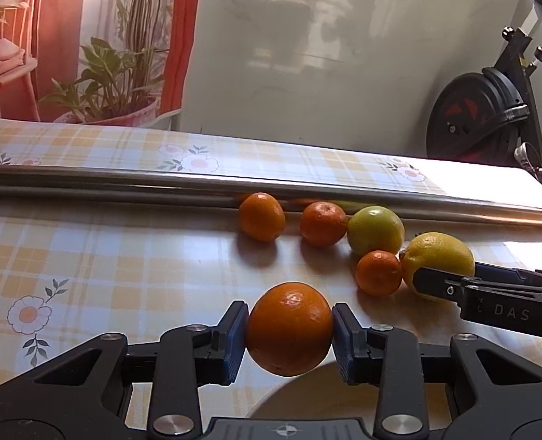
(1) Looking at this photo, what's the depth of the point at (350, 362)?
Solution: ~100 millimeters.
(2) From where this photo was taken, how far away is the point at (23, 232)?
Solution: ~263 millimeters.
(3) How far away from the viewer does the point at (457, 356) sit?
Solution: ~83 millimeters.
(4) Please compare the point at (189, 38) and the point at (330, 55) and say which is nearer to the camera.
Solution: The point at (189, 38).
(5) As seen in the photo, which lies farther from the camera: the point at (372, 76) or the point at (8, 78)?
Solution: The point at (372, 76).
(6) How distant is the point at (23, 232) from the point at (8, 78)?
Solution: ~604 millimeters.
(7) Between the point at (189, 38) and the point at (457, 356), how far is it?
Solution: ~1137 millimeters.
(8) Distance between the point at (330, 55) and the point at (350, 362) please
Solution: ~1422 millimeters.
